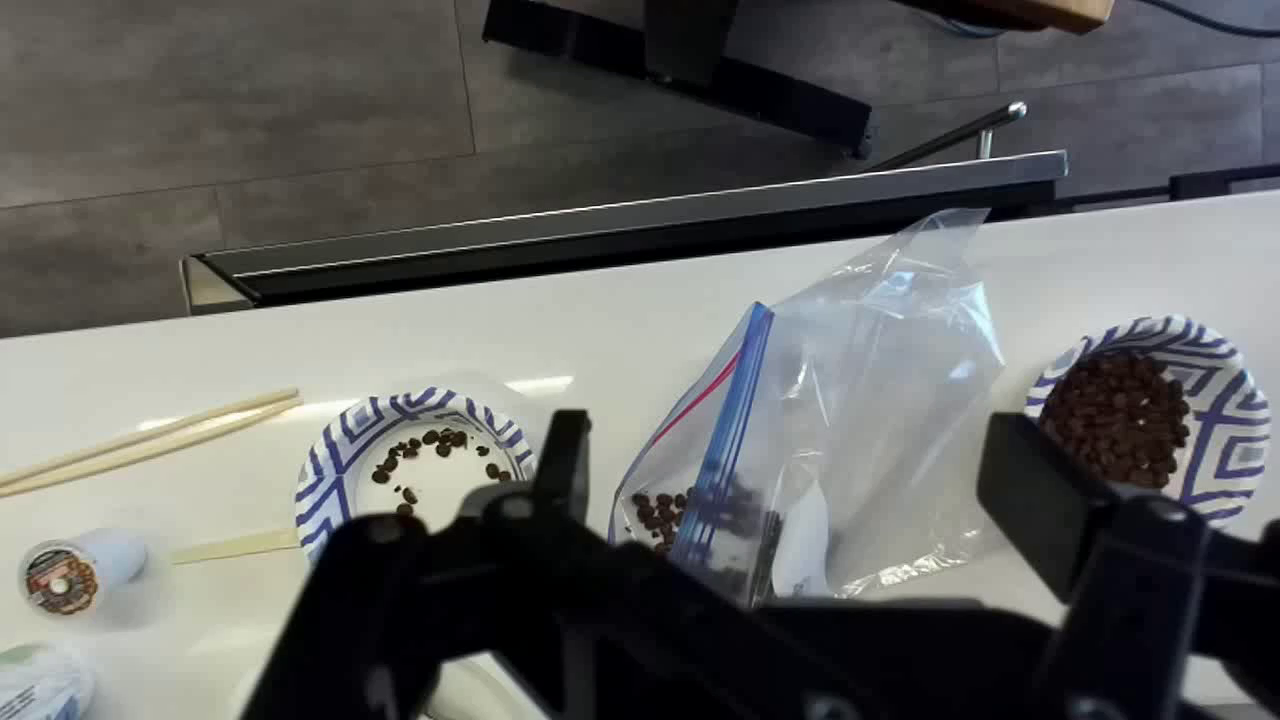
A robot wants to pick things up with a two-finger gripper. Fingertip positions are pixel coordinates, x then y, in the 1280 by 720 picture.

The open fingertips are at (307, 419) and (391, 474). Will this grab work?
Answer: Yes

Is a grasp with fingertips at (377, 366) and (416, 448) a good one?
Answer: Yes

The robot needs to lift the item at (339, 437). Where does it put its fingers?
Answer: [[388, 370], [413, 441]]

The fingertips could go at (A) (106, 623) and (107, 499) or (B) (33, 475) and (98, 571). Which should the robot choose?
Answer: A

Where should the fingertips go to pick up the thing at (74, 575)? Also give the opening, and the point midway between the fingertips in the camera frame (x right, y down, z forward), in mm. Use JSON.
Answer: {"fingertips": [[65, 513], [127, 608]], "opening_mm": 69, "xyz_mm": [-335, 121, 448]}

